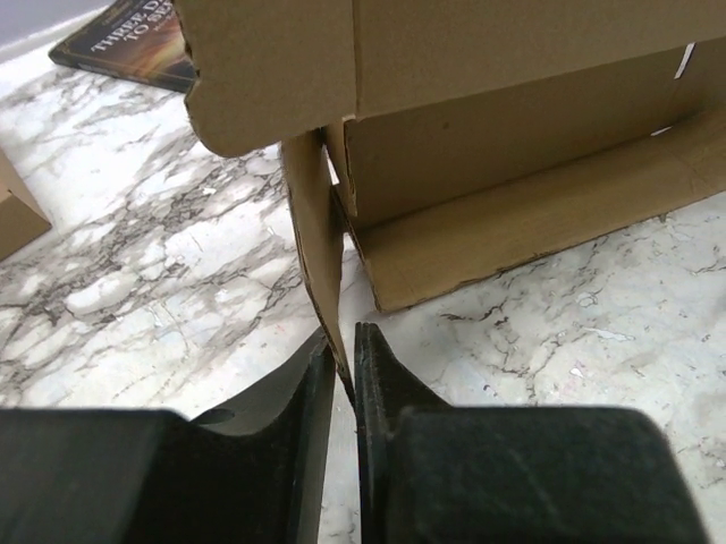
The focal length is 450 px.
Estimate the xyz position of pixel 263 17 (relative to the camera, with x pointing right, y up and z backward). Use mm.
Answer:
(-18, 46, -78)

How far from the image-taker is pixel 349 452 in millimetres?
175

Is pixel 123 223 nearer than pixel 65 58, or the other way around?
pixel 123 223

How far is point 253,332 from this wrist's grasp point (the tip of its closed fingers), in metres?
0.078

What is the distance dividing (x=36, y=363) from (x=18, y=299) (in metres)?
0.049

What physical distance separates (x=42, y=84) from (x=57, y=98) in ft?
0.112

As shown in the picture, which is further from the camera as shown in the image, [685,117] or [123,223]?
[123,223]

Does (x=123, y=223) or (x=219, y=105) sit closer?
(x=219, y=105)

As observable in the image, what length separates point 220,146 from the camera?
3.50 inches

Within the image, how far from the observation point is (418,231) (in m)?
0.217

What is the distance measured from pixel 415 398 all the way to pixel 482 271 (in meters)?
0.131

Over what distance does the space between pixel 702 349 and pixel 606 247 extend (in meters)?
0.058

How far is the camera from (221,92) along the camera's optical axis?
8.1 cm

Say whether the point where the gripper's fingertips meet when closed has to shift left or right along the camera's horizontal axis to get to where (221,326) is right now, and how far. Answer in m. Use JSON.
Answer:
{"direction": "left", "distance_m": 0.063}

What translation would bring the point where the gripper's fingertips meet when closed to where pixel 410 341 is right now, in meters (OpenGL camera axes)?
(0.026, -0.010, -0.048)

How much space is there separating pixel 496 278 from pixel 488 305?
1.5cm

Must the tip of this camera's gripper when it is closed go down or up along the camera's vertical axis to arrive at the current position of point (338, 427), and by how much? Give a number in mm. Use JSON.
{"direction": "down", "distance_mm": 43}

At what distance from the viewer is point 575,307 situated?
0.635ft

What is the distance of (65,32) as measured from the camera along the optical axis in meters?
0.439

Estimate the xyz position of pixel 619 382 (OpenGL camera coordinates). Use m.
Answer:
(0.100, -0.041, -0.174)

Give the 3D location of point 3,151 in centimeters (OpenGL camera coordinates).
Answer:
(-27.2, 9.5, -33.0)

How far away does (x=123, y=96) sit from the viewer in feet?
1.139

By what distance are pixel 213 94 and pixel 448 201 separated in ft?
0.520

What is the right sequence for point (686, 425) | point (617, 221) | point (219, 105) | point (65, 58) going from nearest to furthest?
point (219, 105) < point (686, 425) < point (617, 221) < point (65, 58)

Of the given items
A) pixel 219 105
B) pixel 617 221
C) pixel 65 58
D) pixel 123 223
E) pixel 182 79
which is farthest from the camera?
pixel 65 58

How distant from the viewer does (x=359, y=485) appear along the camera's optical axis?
0.168m

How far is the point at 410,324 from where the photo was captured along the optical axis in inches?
7.92
